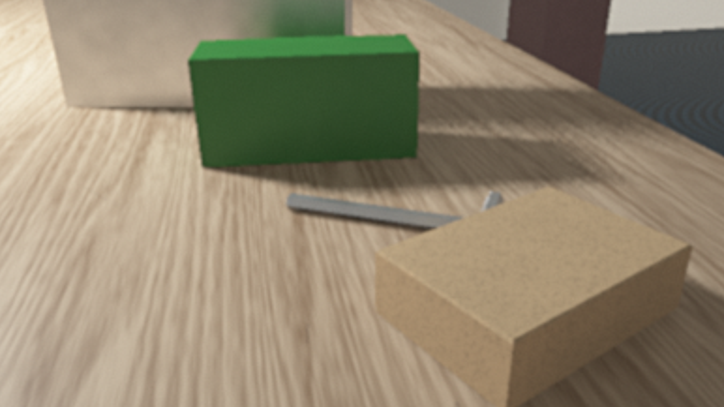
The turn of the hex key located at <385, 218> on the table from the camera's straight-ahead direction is 71 degrees.
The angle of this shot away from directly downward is 64 degrees.
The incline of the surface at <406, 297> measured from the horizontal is 90 degrees.
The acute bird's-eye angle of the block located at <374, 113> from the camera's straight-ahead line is 85 degrees.
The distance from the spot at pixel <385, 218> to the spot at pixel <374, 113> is 73 mm.
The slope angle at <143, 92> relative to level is 90 degrees.
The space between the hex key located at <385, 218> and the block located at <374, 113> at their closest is 46 mm.
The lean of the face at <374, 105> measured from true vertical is 0 degrees.
